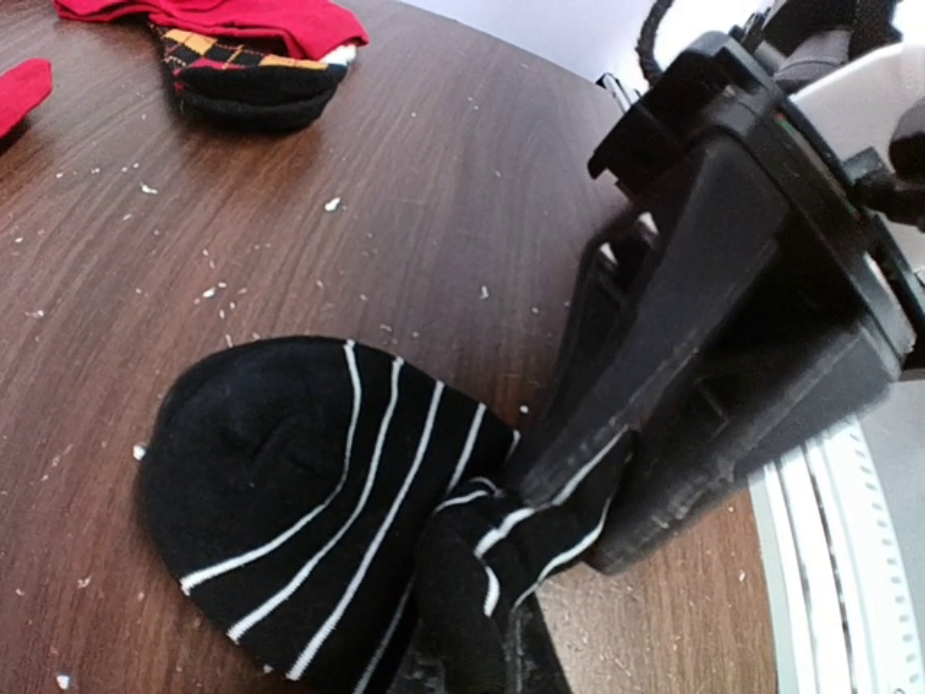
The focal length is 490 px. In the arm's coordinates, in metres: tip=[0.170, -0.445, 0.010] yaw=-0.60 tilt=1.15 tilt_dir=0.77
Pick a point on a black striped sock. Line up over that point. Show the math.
Black striped sock: pixel (289, 463)
Where the gripper would land: (480, 609)
Gap right in the picture ≈ -0.044 m
Gap up in the picture ≈ 0.027 m
Picture right, in the arm's axes = (cos(yaw), sin(yaw)) = (cos(-0.60), sin(-0.60)) = (0.825, -0.565)
Picture up, in the arm's axes = (-sin(yaw), cos(yaw)) = (0.565, 0.825)
Move = gap right × picture right + gap up × picture up = -0.044 × (0.825, -0.565) + 0.027 × (0.565, 0.825) = (-0.021, 0.047) m
Target = tip + move = (0.170, -0.445) + (-0.021, 0.047) = (0.149, -0.398) m
Length of the move = √((-0.021)² + 0.047²) = 0.051 m
Lined up to begin with (within 0.02 m)? 0.051 ≥ 0.02, so no
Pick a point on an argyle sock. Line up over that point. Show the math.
Argyle sock: pixel (246, 73)
Where the gripper would land: (480, 609)
Gap right in the picture ≈ -0.103 m
Gap up in the picture ≈ 0.157 m
Picture right, in the arm's axes = (cos(yaw), sin(yaw)) = (cos(-0.60), sin(-0.60)) = (0.825, -0.565)
Picture up, in the arm's axes = (-sin(yaw), cos(yaw)) = (0.565, 0.825)
Move = gap right × picture right + gap up × picture up = -0.103 × (0.825, -0.565) + 0.157 × (0.565, 0.825) = (0.004, 0.188) m
Target = tip + move = (0.170, -0.445) + (0.004, 0.188) = (0.174, -0.257) m
Length of the move = √(0.004² + 0.188²) = 0.188 m
Lined up to begin with (within 0.02 m)? 0.188 ≥ 0.02, so no
